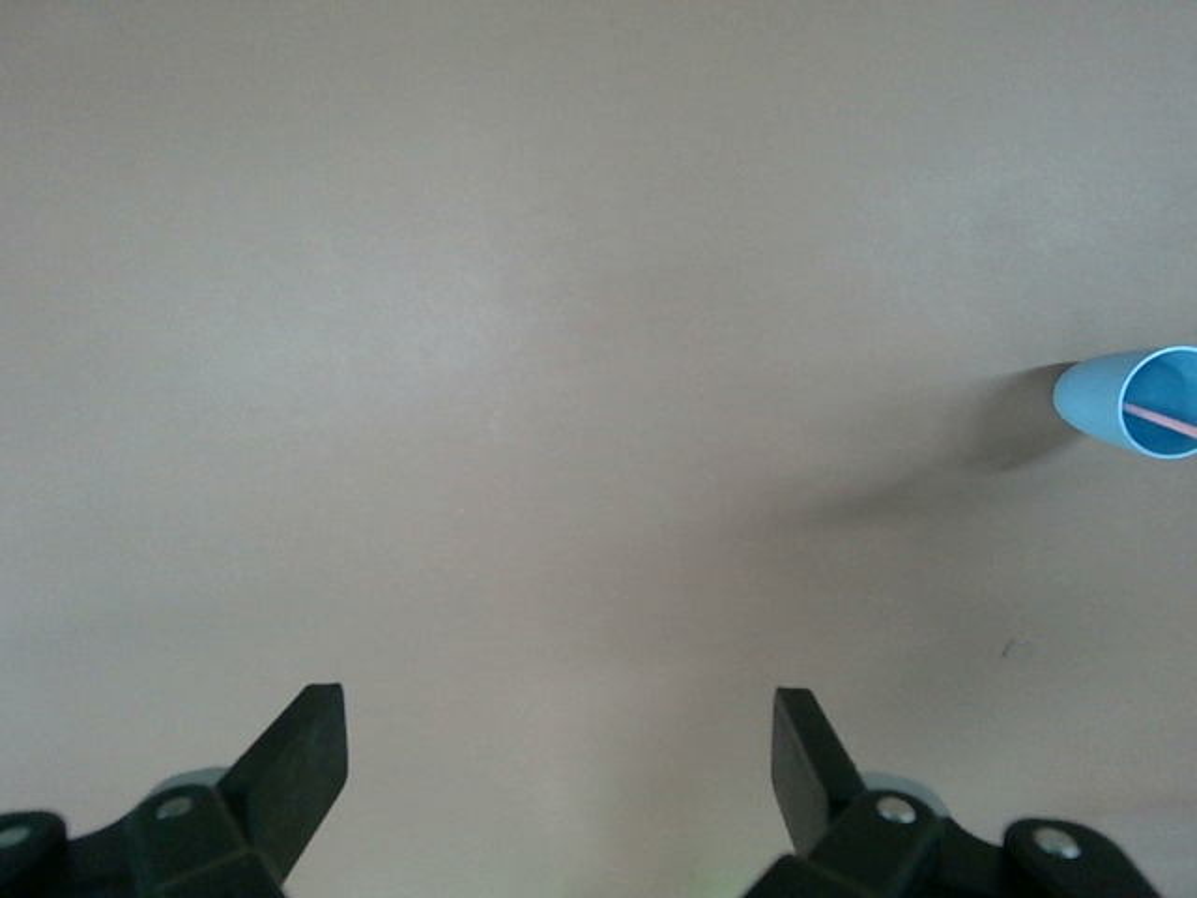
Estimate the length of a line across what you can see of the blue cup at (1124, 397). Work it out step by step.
Physical size ≈ 7.2 cm
Endpoints: (1124, 352), (1124, 448)
Size in the image = 448 − 352 = 96 px
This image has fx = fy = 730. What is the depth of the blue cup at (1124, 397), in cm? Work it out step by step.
Distance from the camera = focal length × physical size ÷ size in the image = 730 × 7.2 ÷ 96 = 54.8 cm
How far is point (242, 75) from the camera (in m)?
0.59
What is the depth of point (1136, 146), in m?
0.57
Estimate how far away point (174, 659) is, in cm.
67.3
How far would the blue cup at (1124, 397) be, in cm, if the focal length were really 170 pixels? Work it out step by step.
Distance from the camera = focal length × physical size ÷ size in the image = 170 × 7.2 ÷ 96 = 12.8 cm
